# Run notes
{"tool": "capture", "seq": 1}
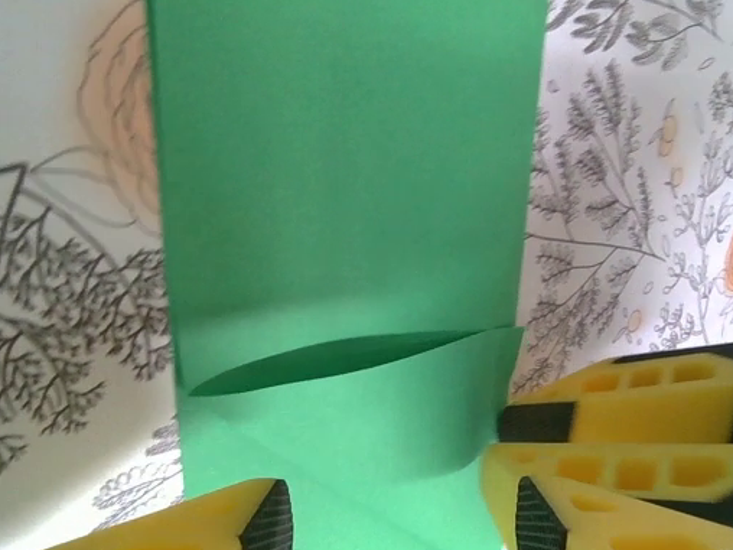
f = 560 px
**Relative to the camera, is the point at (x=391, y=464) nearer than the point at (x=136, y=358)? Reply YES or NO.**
NO

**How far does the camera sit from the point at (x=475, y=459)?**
Roughly 16.0 centimeters from the viewpoint.

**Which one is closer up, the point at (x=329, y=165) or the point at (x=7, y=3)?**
It looks like the point at (x=7, y=3) is nearer.

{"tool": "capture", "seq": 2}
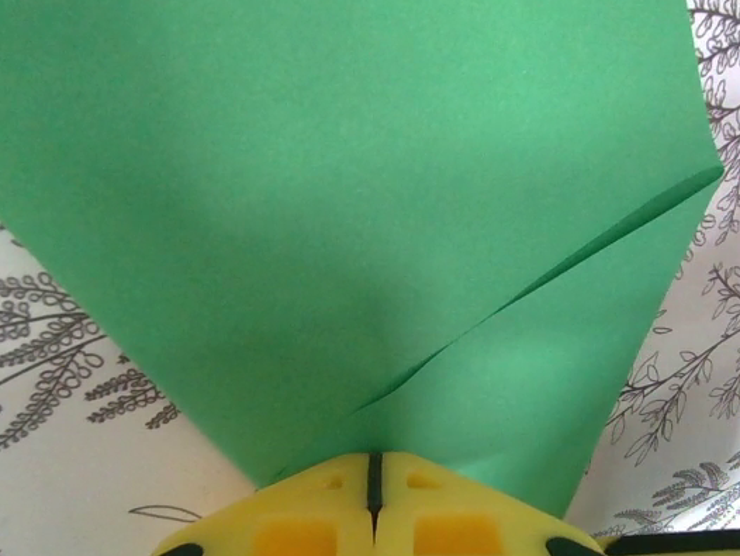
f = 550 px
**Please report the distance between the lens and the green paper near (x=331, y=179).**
7.2 centimeters.

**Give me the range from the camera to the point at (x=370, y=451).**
It's roughly 9.2 centimeters from the lens.

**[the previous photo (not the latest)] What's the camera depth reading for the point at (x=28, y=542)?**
Estimated at 9.5 centimeters.

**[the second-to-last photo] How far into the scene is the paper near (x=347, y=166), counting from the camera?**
Around 11.6 centimeters.

